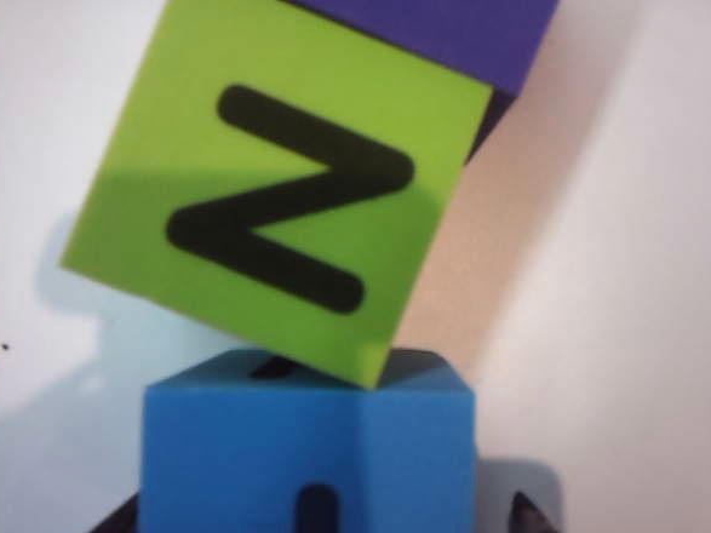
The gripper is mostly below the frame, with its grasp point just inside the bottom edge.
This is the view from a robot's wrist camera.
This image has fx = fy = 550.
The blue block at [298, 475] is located 2cm from the end effector's fingertips.
